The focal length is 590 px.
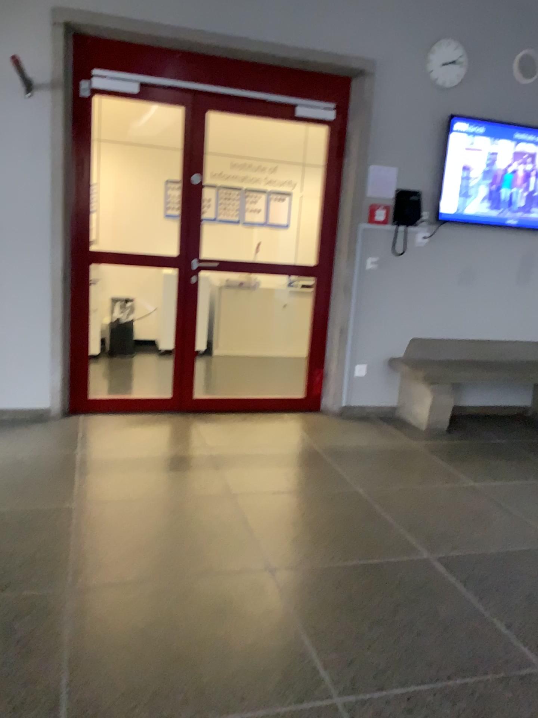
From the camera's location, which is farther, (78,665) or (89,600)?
(89,600)

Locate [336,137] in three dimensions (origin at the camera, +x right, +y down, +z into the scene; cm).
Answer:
(48, -149, 413)

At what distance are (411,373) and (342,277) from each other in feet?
2.81

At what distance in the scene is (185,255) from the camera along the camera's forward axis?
403 centimetres

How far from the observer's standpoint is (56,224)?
3.67 metres

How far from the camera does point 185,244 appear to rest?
4.03m

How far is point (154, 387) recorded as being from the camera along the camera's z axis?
4.32 m

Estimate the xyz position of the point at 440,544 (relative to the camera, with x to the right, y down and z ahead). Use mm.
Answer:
(739, 828, 2547)

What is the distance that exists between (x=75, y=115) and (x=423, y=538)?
10.2ft

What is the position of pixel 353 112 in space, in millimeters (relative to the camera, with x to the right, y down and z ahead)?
(580, -1627, 4043)

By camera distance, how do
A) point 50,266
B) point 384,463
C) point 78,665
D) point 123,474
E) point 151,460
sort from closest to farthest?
1. point 78,665
2. point 123,474
3. point 151,460
4. point 384,463
5. point 50,266

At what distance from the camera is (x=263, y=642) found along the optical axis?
184cm

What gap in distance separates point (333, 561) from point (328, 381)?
217 cm

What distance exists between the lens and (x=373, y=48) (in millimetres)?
4020

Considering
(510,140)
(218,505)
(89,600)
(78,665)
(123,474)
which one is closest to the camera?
(78,665)

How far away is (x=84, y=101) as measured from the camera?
367 centimetres

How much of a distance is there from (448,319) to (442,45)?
1947mm

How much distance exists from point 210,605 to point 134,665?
0.36m

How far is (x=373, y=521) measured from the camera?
271 cm

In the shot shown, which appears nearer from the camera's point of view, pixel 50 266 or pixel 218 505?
pixel 218 505

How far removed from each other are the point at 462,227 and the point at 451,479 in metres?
2.05

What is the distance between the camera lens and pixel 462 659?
1.83 m
